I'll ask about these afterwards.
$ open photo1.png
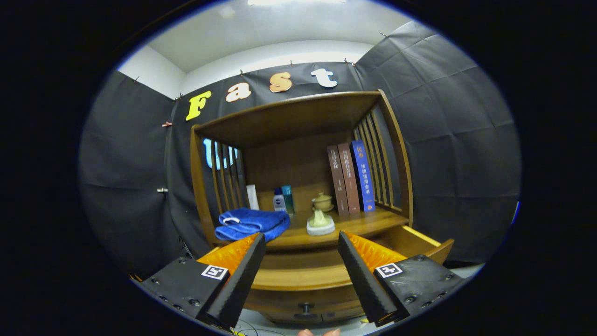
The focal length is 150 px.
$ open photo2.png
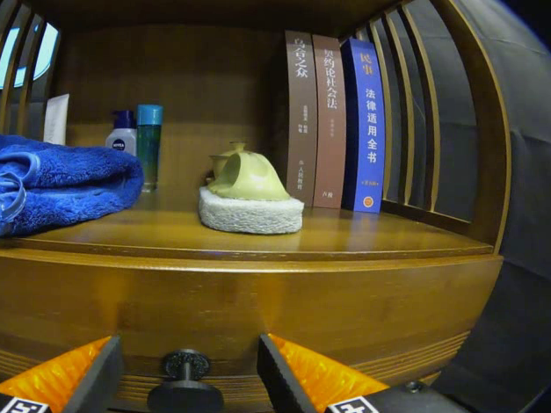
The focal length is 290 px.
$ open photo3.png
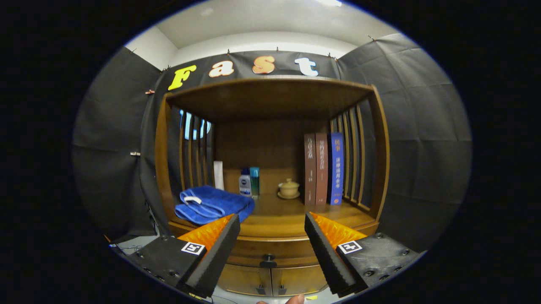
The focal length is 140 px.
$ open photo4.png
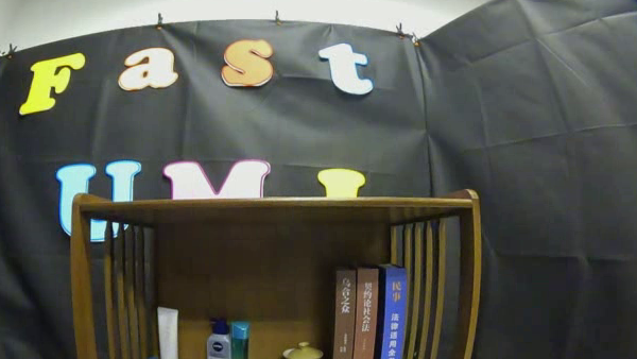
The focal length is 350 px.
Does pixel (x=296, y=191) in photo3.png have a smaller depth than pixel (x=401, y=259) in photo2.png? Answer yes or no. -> no
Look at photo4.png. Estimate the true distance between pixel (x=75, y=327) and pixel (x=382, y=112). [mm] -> 1280mm
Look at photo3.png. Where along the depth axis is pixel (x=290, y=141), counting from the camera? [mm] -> 601mm
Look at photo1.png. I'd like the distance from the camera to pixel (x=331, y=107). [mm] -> 396mm
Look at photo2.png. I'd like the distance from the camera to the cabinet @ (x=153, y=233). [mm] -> 158mm
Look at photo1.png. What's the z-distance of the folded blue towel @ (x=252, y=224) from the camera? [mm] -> 375mm
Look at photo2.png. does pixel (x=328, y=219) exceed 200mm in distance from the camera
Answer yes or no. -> yes
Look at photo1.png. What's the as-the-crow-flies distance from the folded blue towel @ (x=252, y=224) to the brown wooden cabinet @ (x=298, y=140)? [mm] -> 474mm
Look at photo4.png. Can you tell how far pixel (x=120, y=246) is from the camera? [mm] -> 524mm
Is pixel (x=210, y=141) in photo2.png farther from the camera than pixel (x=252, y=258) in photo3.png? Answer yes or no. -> yes
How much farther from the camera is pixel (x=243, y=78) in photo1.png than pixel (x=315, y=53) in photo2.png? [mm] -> 799mm
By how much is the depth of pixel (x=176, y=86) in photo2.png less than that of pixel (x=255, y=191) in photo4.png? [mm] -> 688mm
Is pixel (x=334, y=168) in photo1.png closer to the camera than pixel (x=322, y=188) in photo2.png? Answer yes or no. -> no
